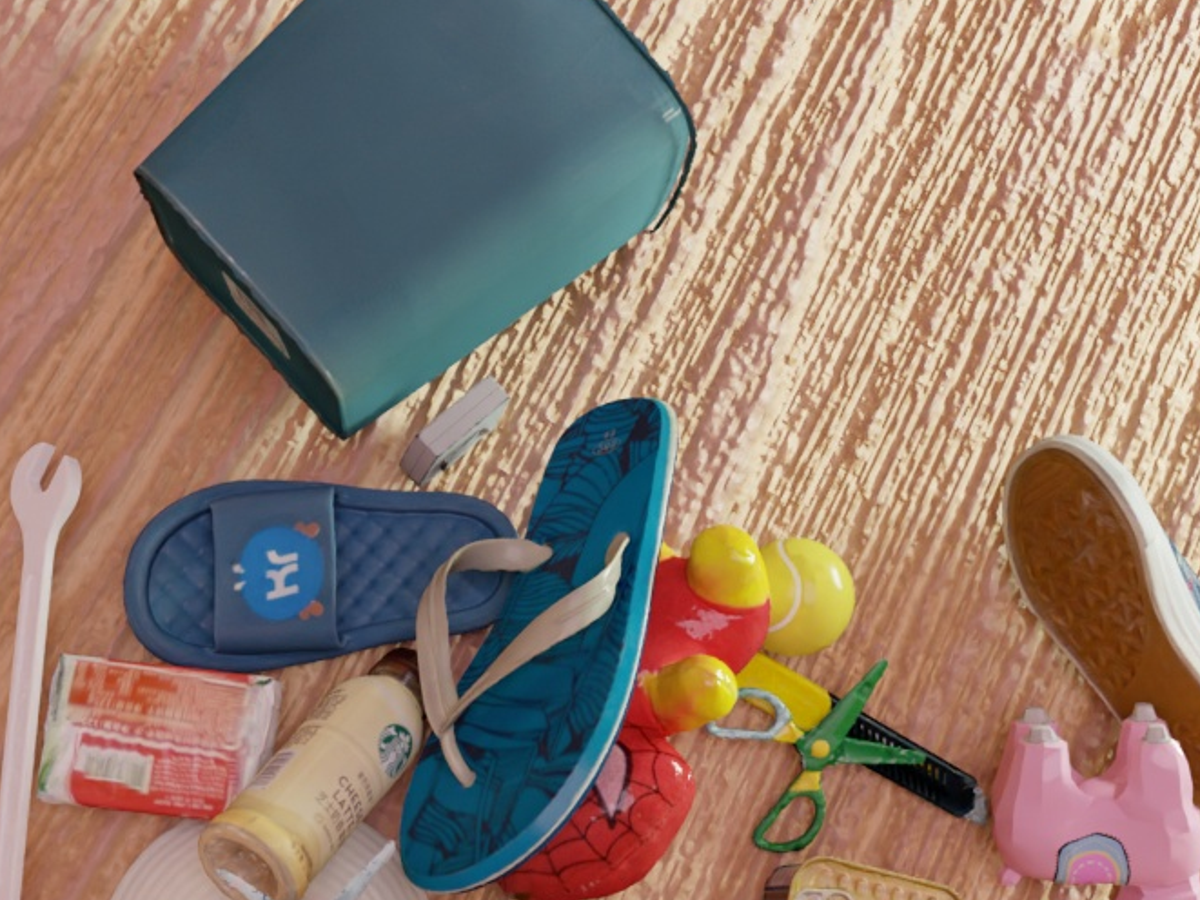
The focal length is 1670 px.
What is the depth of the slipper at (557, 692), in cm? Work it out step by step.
Edges: (661, 401), (447, 893)
Real size across the view ≈ 26.8 cm
Size in the image = √((661 − 447)² + (893 − 401)²) = 537 px
Depth = focal length × real size / size in the image = 1670 × 26.8 / 537 = 83.3 cm
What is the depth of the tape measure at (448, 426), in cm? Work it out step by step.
Edges: (403, 474), (505, 390)
Real size across the view ≈ 7.2 cm
Size in the image = √((505 − 403)² + (474 − 390)²) = 132 px
Depth = focal length × real size / size in the image = 1670 × 7.2 / 132 = 91.1 cm
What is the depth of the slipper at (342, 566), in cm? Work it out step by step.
Edges: (123, 576), (509, 578)
Real size across the view ≈ 20.4 cm
Size in the image = √((509 − 123)² + (578 − 576)²) = 386 px
Depth = focal length × real size / size in the image = 1670 × 20.4 / 386 = 88.3 cm
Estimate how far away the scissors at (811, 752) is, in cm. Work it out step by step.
Edges: (713, 735), (887, 662)
Real size across the view ≈ 10.4 cm
Size in the image = √((887 − 713)² + (735 − 662)²) = 189 px
Depth = focal length × real size / size in the image = 1670 × 10.4 / 189 = 91.9 cm
